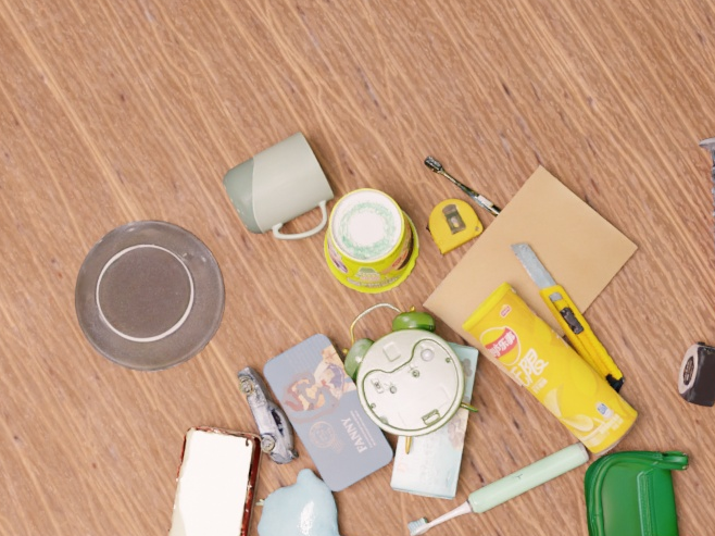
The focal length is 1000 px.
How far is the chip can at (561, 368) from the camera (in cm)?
111.9
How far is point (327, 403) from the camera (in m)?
1.105
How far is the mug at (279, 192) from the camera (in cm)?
113.8
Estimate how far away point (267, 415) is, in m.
1.121
